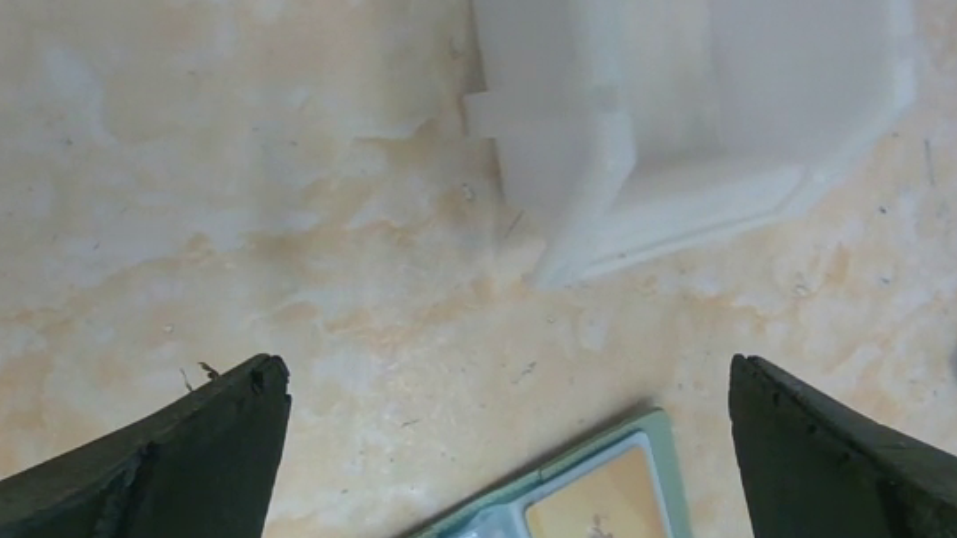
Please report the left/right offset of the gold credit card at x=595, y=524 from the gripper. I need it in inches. 1.3 inches to the right
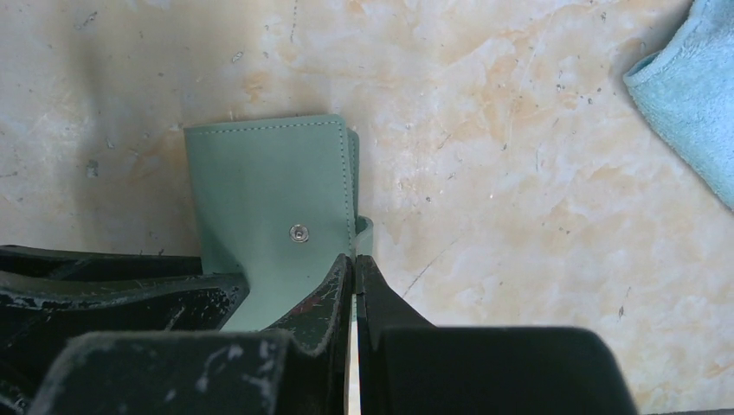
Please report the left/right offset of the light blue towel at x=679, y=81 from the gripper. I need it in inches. 6.4 inches to the right
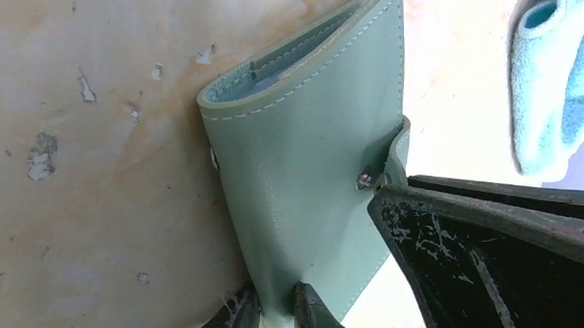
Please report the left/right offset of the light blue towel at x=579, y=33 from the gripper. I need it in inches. 8.1 inches to the right
